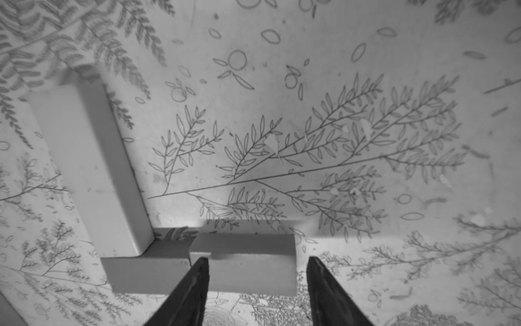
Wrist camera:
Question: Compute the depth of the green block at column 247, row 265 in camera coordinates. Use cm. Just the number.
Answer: 10.1

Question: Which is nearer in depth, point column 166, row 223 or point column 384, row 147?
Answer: point column 384, row 147

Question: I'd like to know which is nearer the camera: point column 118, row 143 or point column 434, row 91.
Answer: point column 434, row 91

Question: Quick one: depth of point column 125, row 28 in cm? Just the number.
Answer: 8.6

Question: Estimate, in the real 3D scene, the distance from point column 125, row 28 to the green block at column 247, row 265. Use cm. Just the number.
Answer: 12.7

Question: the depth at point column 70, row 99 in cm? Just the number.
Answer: 8.4

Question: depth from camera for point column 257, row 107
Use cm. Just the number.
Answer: 9.1

